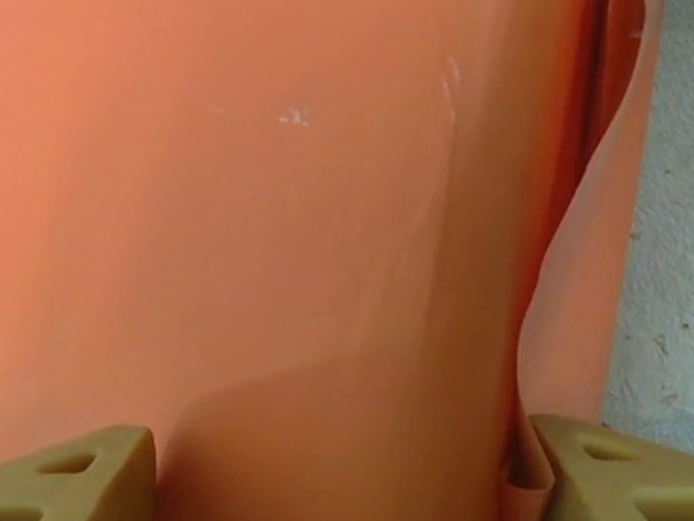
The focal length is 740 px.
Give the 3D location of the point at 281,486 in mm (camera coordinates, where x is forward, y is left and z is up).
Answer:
(85, 7, -25)

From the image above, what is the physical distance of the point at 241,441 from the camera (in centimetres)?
8.9

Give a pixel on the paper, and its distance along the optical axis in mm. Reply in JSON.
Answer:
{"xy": [204, 113], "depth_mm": 93}

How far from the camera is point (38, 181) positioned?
111 mm

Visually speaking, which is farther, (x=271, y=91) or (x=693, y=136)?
(x=693, y=136)

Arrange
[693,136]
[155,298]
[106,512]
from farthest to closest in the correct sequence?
[693,136], [155,298], [106,512]

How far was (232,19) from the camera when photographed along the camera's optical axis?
91 millimetres

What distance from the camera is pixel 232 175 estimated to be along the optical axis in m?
0.090

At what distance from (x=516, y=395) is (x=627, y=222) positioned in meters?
0.061

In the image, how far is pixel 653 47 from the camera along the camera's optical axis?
4.88 inches

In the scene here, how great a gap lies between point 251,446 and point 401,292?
27mm

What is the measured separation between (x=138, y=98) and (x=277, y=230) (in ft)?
0.101

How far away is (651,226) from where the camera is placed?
0.434ft

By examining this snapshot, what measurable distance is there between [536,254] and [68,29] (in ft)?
0.254

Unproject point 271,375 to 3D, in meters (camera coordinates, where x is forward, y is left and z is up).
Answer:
(0.087, 0.009, -0.013)

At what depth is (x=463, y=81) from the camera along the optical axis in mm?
75

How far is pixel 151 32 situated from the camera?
9.8 centimetres

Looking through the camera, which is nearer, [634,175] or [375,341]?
[375,341]
